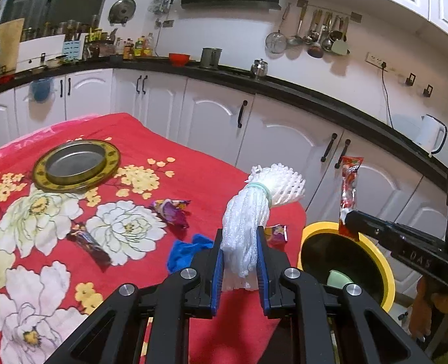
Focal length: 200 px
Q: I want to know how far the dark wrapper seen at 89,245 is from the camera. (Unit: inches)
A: 7.4 in
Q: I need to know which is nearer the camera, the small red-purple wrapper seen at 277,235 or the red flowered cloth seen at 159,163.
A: the small red-purple wrapper
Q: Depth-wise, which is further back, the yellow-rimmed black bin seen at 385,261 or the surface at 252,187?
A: the yellow-rimmed black bin seen at 385,261
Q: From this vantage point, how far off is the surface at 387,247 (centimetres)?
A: 12.5 cm
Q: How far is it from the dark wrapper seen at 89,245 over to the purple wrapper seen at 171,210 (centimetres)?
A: 11.5 cm
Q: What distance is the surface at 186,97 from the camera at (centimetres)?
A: 98.5 cm
